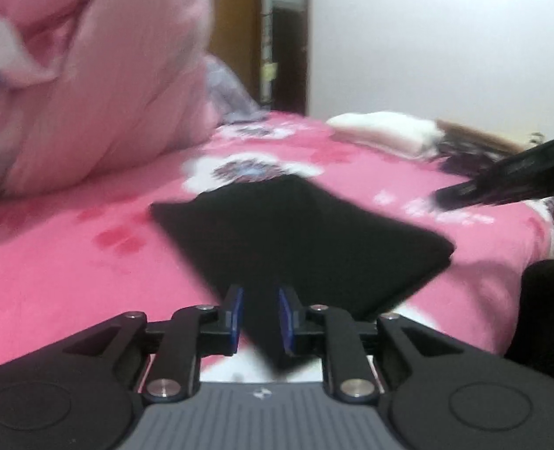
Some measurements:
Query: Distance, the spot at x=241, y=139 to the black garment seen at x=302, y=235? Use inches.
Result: 21.3
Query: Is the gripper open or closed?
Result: The gripper looks open, with a gap between its two fingers.
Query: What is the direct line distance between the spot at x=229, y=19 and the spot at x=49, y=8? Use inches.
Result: 99.1
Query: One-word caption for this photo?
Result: Bedroom
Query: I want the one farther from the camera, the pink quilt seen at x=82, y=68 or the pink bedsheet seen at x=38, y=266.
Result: pink quilt
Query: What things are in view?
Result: Black cloth, pink bedding, gripper, white wall
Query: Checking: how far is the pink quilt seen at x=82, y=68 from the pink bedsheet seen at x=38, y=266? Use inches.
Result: 10.3
